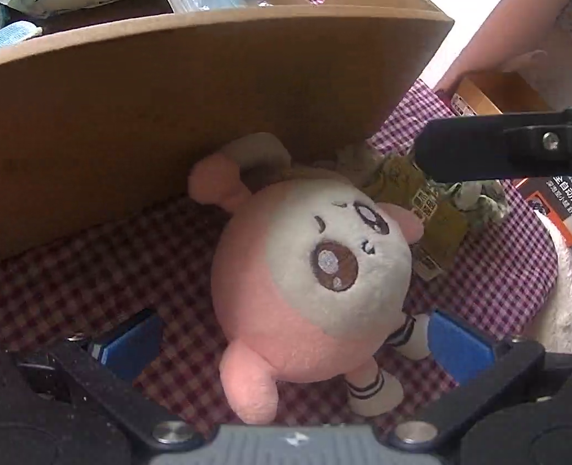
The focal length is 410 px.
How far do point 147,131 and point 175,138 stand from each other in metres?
0.02

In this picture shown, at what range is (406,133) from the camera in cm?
32.6

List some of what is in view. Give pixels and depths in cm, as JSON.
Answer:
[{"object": "brown cardboard box", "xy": [116, 117], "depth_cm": 13.9}, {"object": "pink-and-white plush doll", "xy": [311, 276], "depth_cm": 15.1}]

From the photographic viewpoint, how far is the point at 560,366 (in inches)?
2.93

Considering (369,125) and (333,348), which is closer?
(333,348)

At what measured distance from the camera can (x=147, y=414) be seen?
2.55 inches

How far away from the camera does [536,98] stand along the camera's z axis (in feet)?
3.51

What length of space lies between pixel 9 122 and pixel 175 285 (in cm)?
11.5

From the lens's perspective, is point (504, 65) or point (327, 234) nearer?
point (327, 234)

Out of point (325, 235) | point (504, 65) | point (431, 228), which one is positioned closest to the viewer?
point (325, 235)

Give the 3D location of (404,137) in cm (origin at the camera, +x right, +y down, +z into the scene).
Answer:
(9.9, -7.8, 32.3)

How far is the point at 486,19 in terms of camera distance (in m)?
0.82

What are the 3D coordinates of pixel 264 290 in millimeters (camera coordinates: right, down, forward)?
(-8, 22, 152)

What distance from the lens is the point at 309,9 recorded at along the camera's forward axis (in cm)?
14.8

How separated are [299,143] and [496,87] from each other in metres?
1.10

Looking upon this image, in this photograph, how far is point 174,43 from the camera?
124 millimetres

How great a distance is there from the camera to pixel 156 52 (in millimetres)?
123

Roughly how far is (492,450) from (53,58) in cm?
14.1
